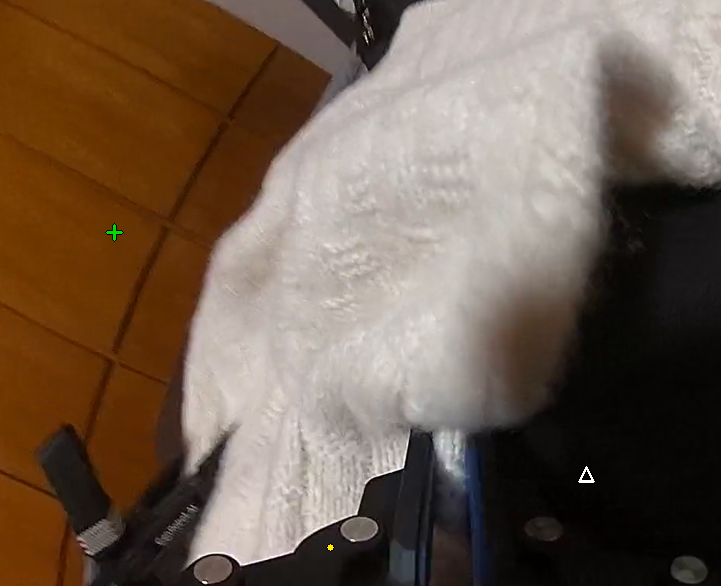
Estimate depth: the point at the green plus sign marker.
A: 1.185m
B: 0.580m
A
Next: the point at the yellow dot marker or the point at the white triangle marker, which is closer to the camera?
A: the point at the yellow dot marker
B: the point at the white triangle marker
A
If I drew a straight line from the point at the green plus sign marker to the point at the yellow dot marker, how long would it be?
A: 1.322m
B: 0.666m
A
